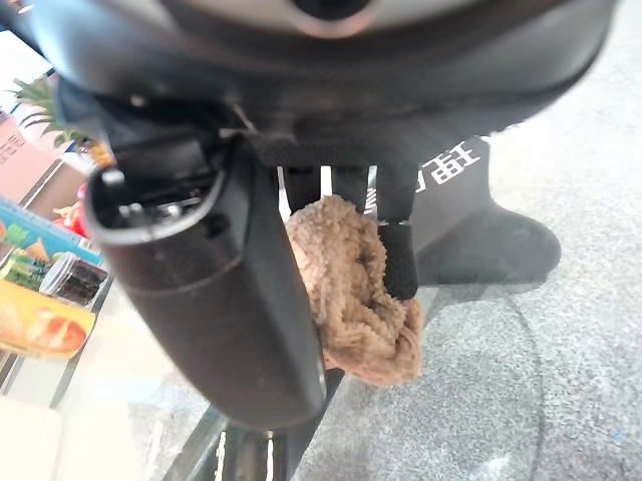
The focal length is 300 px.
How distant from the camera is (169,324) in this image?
64 millimetres

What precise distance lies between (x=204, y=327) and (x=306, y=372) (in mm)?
35

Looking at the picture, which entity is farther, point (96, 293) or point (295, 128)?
point (96, 293)

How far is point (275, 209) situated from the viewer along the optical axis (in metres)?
0.071

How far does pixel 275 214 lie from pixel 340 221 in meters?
0.050

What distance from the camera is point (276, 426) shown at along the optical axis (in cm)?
9.4

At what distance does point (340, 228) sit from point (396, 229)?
1.06 inches

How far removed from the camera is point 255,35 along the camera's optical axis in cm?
4.2

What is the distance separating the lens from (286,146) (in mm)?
75

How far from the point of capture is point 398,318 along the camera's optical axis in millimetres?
117

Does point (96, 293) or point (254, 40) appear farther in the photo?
point (96, 293)

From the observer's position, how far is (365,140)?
6.5 cm

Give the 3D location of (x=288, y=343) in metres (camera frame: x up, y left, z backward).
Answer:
(-0.024, 0.008, -0.077)

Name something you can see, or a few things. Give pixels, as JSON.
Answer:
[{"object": "cloth", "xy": [357, 301]}]

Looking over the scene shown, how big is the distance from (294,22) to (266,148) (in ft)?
0.118

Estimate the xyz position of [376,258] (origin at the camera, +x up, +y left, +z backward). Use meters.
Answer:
(-0.003, -0.022, -0.118)

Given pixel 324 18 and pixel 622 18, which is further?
pixel 622 18

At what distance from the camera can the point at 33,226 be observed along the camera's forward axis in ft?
1.654
